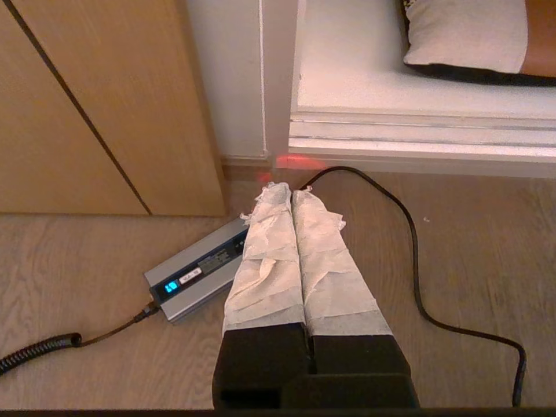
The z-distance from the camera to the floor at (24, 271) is 73 cm.
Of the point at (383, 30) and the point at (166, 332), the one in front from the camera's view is the point at (166, 332).
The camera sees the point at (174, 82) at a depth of 44 cm.
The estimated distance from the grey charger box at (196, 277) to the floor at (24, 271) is 37 cm.
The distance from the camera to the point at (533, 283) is 75 cm.
